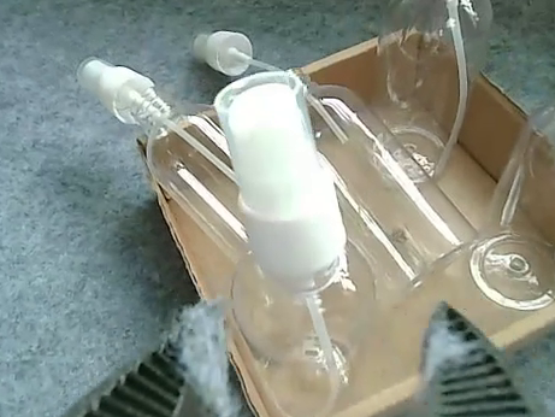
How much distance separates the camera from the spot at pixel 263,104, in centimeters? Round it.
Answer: Roughly 10cm
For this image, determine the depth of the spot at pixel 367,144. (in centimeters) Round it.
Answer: Roughly 29cm
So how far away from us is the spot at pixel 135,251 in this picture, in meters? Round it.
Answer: Roughly 0.27m
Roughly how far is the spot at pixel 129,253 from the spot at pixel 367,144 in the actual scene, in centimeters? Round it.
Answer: Roughly 13cm
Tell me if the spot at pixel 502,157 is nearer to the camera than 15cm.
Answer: No
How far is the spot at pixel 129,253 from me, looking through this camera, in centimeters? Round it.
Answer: Roughly 27cm
